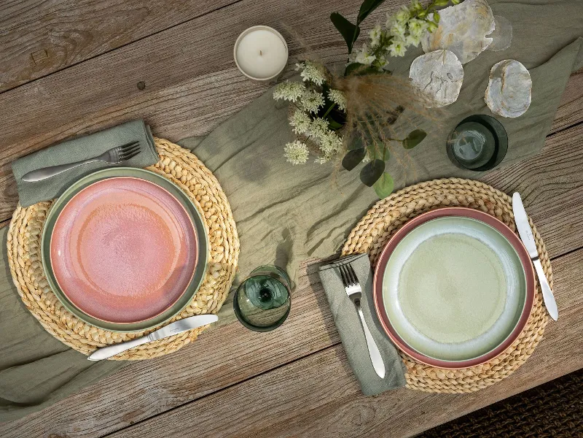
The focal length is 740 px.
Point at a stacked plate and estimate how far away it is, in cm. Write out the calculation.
Location: (124, 249)
Endpoints: (46, 221), (202, 278)
Apparent span = √((202 - 46)² + (278 - 221)²) = 166 px
Real span ≈ 27.0 cm
Distance from the camera = focal length × real span / apparent span = 740 × 27.0 / 166 = 120.4 cm
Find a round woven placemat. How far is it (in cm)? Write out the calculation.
Location: (205, 296)
Endpoints: (25, 303), (233, 220)
Apparent span = √((233 - 25)² + (303 - 220)²) = 224 px
Real span ≈ 37.0 cm
Distance from the camera = focal length × real span / apparent span = 740 × 37.0 / 224 = 122.2 cm
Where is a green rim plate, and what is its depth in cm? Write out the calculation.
Location: (175, 193)
Endpoints: (54, 204), (198, 288)
Apparent span = √((198 - 54)² + (288 - 204)²) = 167 px
Real span ≈ 27.0 cm
Distance from the camera = focal length × real span / apparent span = 740 × 27.0 / 167 = 119.6 cm
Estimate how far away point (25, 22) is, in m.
1.25
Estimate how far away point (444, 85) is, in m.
1.21
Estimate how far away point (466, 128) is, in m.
1.23
